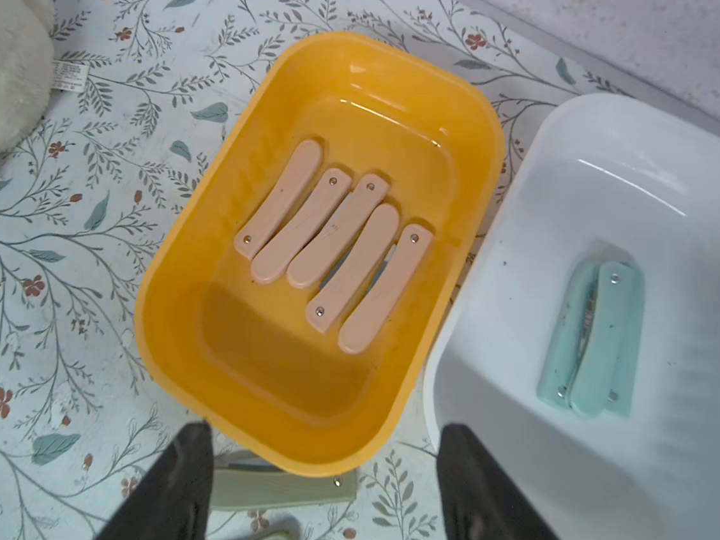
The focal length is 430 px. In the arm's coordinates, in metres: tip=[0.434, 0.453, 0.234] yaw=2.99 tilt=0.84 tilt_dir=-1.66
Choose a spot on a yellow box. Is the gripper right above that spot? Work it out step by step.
Yellow box: at (302, 401)
Going straight down, the gripper lands at: (344, 410)
Error right in the image ≈ -0.029 m
Error up in the image ≈ 0.005 m
Image right, in the arm's axes = (cos(yaw), sin(yaw)) = (cos(2.99), sin(2.99)) = (-0.989, 0.151)
Image up, in the arm's axes = (-sin(yaw), cos(yaw)) = (-0.151, -0.989)
Move = error right · image right + error up · image up = -0.029 · (-0.989, 0.151) + 0.005 · (-0.151, -0.989) = (0.028, -0.009) m
New position = tip + move = (0.434, 0.453) + (0.028, -0.009) = (0.462, 0.444) m
Length of the move = √(0.028² + (-0.009)²) = 0.029 m
Lined up (within 0.02 m)? 0.029 ≥ 0.02, so no
